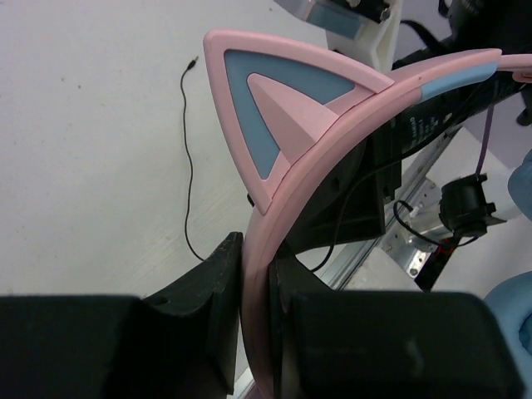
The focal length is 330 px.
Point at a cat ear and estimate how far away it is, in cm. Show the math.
Position in the image: (281, 91)
Opposite edges: (211, 32), (319, 139)
Apparent size = √((319 - 211)² + (139 - 32)²) = 152 px
Physical size ≈ 4.0 cm
Distance = focal length × physical size / apparent size = 330 × 4.0 / 152 = 8.7 cm
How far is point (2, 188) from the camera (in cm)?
43.3
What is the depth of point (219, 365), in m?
0.07
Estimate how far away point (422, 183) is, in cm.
64.4
